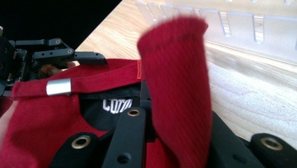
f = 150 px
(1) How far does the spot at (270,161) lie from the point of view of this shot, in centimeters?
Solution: Approximately 5.2 cm
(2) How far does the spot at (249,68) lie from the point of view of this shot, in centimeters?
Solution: Approximately 19.8 cm
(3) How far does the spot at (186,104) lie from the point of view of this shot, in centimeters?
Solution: Approximately 6.5 cm
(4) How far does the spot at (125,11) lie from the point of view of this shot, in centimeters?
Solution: Approximately 45.2 cm
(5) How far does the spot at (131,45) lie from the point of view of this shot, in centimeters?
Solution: Approximately 35.3 cm
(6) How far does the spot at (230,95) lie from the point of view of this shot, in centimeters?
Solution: Approximately 19.3 cm
